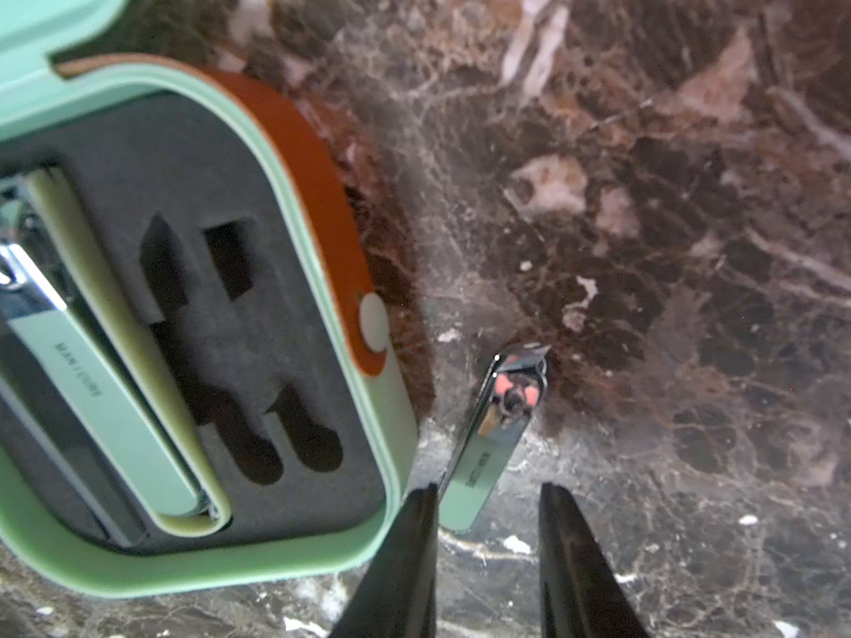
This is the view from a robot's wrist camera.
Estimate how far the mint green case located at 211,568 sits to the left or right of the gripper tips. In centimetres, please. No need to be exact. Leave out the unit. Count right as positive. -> -7
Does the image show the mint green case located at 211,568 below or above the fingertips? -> below
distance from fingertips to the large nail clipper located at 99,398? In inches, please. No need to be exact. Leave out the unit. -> 3
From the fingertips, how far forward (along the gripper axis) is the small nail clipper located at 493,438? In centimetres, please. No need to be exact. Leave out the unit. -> 1
